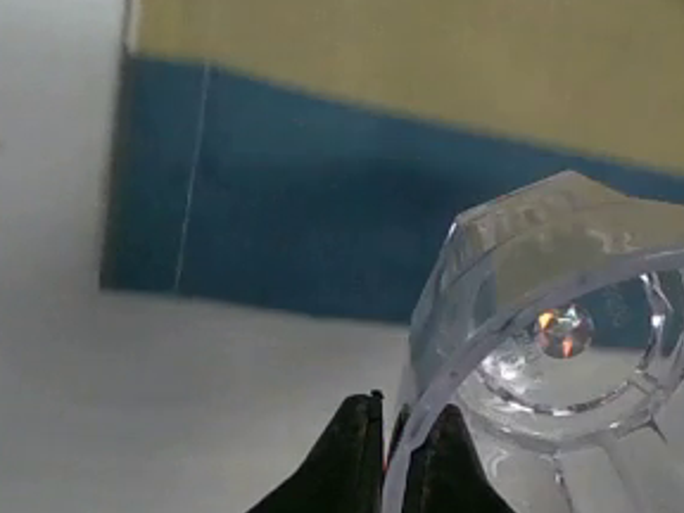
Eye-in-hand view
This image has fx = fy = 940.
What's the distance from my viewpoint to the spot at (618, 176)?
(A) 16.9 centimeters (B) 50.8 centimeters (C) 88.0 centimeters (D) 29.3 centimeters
(D) 29.3 centimeters

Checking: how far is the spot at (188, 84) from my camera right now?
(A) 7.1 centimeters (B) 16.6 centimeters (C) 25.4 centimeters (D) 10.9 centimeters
(C) 25.4 centimeters

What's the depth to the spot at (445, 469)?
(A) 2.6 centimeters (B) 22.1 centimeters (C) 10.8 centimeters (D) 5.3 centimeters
(C) 10.8 centimeters

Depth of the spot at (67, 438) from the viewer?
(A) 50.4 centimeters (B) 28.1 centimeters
(B) 28.1 centimeters

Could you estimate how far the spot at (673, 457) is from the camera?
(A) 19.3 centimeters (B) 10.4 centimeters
(A) 19.3 centimeters

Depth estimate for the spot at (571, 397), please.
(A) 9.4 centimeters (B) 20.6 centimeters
(B) 20.6 centimeters

